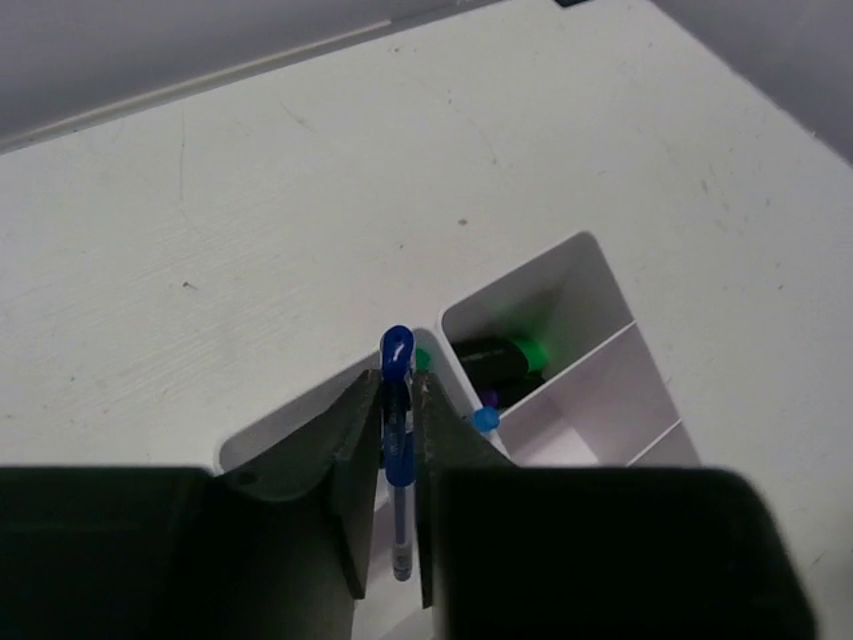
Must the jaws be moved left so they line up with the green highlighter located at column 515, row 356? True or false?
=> false
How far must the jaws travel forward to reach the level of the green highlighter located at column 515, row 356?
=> Close to 9.2 centimetres.
